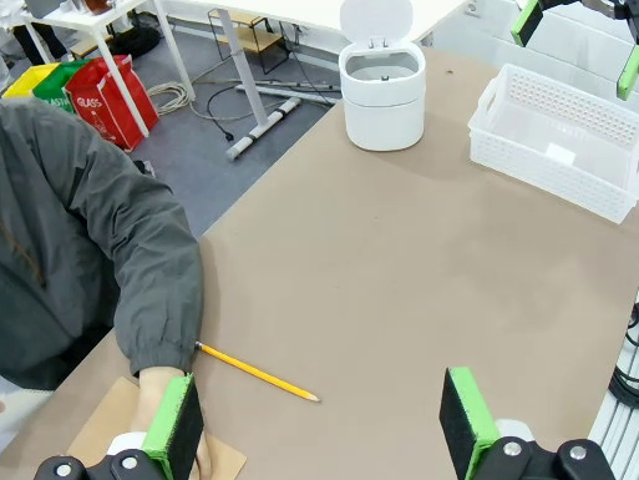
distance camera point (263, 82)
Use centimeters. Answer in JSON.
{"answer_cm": 247.9}

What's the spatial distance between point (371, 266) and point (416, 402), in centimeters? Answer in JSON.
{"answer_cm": 19.3}

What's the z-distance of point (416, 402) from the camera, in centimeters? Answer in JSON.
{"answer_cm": 48.2}

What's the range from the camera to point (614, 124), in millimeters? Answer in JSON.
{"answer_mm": 646}

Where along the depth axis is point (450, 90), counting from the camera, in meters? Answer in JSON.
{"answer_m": 0.805}

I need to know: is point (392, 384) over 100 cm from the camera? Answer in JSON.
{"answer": false}

